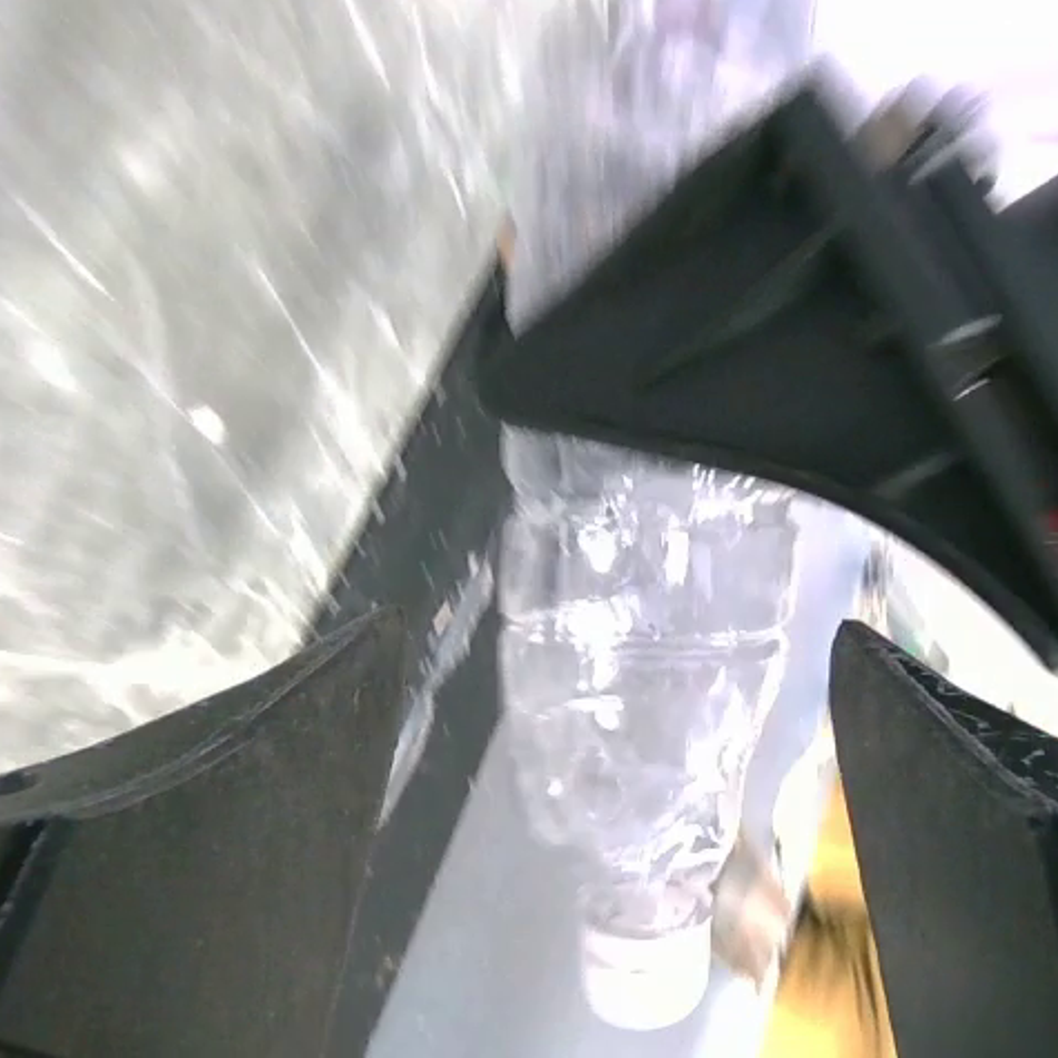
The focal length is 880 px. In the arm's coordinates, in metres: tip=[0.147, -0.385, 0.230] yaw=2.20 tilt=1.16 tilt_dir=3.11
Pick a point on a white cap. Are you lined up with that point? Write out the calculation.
White cap: at (644, 985)
Where the gripper would land if lowered straight down: (93, 549)
Gap right in the picture ≈ 0.027 m
Gap up in the picture ≈ -0.082 m
Picture right, in the arm's axes = (cos(yaw), sin(yaw)) = (cos(2.20), sin(2.20)) = (-0.589, 0.808)
Picture up, in the arm's axes = (-sin(yaw), cos(yaw)) = (-0.808, -0.589)
Move = gap right × picture right + gap up × picture up = 0.027 × (-0.589, 0.808) + (-0.082) × (-0.808, -0.589) = (0.050, 0.070) m
New position = tip + move = (0.147, -0.385) + (0.050, 0.070) = (0.197, -0.315) m
Length of the move = √(0.050² + 0.070²) = 0.086 m
Lined up (within 0.02 m)? 0.086 ≥ 0.02, so no
